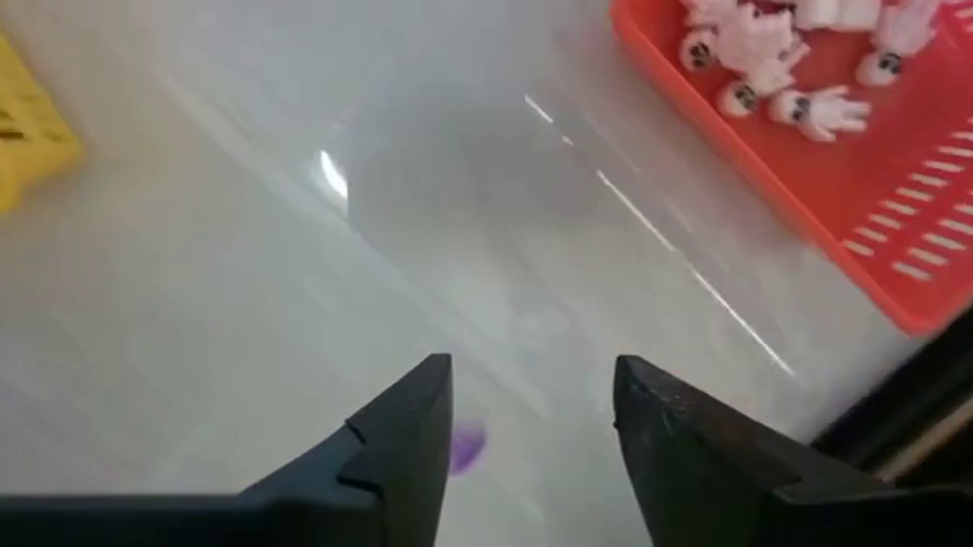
From the wrist camera, does the orange basket at <904, 197> show up left or right of the gripper? -> right
to point at the yellow basket at <27, 147> how must the gripper move in left right and up down
In cm, please. -> 15.3 cm to the left, 4.1 cm up
To line the tool tip up with the orange basket at <904, 197>, do you move up or down in the image? -> up
How much further along its pointing direction must the tool tip go to reach the level of the orange basket at <904, 197>? In cm, please. -> 11.4 cm
Distance from the jaw tips to the yellow basket at <27, 147> along the approach axis? In cm, please. -> 7.1 cm
